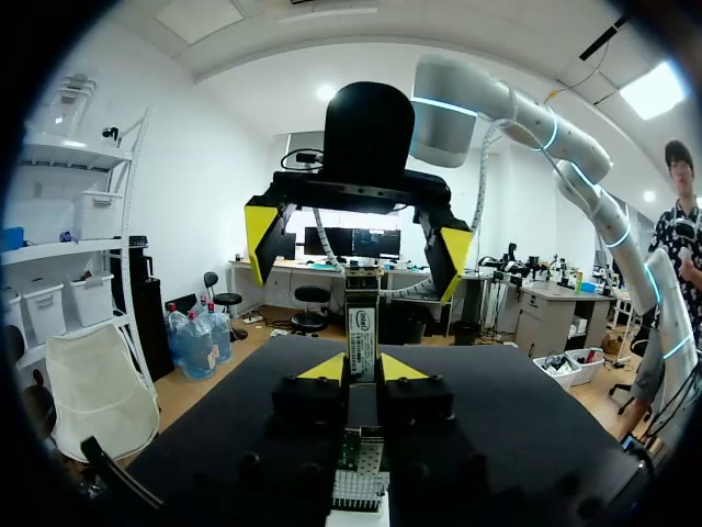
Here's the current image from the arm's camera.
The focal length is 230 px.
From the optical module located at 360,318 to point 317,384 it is 3.5 cm.
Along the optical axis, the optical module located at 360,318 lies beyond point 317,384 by 2.3 cm.
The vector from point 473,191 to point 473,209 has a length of 24.9 cm.
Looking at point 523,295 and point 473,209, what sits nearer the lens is point 523,295.
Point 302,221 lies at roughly 316.6 cm from the camera.
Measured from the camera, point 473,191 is 275.6 cm away.
